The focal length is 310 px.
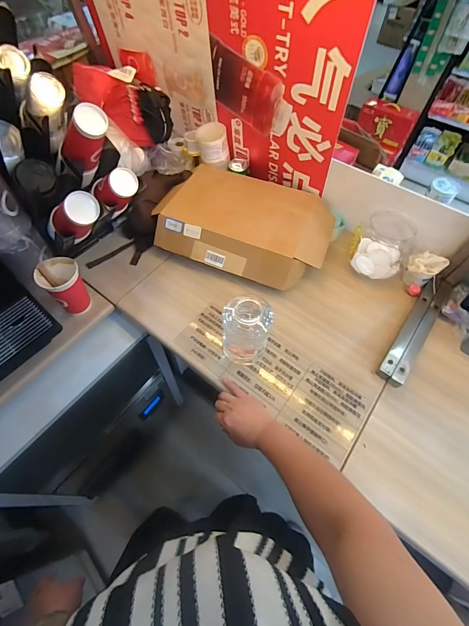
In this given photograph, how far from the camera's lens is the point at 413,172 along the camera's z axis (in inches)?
89.39

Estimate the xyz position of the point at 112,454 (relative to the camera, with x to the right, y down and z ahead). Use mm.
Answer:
(-439, 503, 1127)

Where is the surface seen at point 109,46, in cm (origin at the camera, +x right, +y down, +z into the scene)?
(-37.4, -79.6, 88.3)

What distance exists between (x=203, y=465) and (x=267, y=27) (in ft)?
4.745

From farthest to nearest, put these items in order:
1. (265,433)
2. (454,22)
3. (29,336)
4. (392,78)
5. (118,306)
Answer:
1. (392,78)
2. (454,22)
3. (118,306)
4. (29,336)
5. (265,433)

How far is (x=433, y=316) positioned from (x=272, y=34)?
68.5cm

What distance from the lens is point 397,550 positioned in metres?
0.333

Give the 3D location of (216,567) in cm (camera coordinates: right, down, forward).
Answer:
(-1.7, 22.3, 28.5)

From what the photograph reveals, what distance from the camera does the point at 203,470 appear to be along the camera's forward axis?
1356 mm

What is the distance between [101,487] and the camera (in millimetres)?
1168

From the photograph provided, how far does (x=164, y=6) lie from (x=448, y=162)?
2191 millimetres

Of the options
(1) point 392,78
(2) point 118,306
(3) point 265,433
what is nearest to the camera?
(3) point 265,433

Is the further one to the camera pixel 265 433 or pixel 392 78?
pixel 392 78

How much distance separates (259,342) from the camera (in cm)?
62.2

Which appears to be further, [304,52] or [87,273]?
[87,273]

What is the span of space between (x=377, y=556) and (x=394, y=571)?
18mm

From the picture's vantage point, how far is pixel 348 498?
39.3cm

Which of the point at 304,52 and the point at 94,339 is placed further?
the point at 94,339

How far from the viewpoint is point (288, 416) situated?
0.642 meters

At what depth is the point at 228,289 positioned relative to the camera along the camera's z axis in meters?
0.782

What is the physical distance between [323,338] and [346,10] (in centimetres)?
61.5

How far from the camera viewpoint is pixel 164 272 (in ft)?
2.647

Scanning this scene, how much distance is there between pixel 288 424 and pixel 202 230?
0.479 metres
